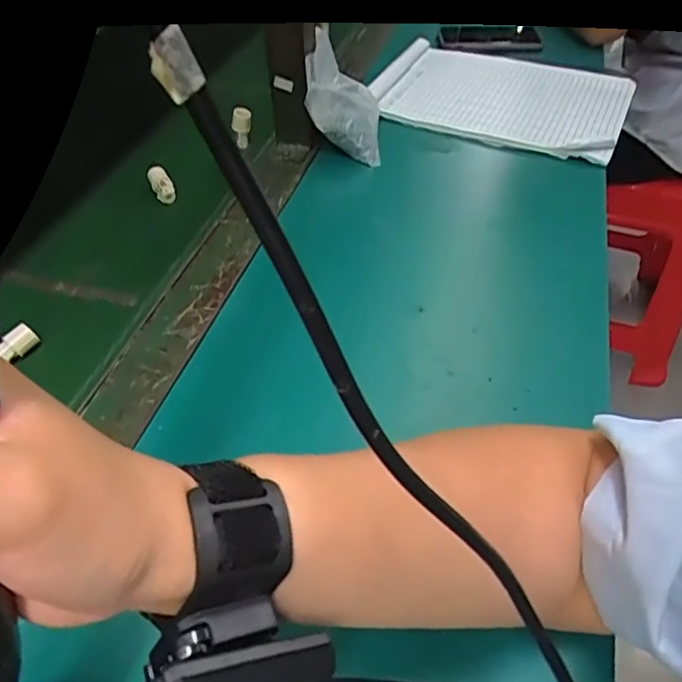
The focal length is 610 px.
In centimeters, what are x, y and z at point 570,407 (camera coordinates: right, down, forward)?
(54.8, 15.9, 144.7)

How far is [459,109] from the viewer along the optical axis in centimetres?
75.3

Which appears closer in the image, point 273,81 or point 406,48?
point 273,81

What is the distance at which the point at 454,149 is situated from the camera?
2.265 ft

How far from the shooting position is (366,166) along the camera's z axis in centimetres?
65.1

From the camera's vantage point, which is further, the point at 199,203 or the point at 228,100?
the point at 228,100

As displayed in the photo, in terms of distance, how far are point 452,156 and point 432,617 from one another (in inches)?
21.56

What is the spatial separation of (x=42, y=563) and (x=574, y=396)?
4.646ft

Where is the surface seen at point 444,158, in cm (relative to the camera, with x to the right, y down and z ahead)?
(11.9, -21.0, 69.8)

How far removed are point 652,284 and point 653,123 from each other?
74.8cm

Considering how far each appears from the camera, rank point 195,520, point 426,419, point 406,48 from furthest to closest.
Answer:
1. point 426,419
2. point 406,48
3. point 195,520

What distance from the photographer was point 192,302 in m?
0.49

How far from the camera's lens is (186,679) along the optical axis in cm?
18.0

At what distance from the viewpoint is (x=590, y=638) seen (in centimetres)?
30.7

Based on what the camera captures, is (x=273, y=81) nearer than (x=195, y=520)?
No

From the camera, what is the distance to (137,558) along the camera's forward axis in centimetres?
17.3

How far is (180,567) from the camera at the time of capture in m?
0.19

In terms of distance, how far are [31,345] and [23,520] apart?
1.188 ft

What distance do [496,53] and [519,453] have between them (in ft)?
2.20

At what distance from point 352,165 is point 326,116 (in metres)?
0.06

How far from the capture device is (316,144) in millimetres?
656

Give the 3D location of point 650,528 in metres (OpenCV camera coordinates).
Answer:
(0.121, 0.074, 0.238)

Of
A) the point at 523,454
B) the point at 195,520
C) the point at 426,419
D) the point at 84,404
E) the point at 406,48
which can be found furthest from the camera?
the point at 426,419
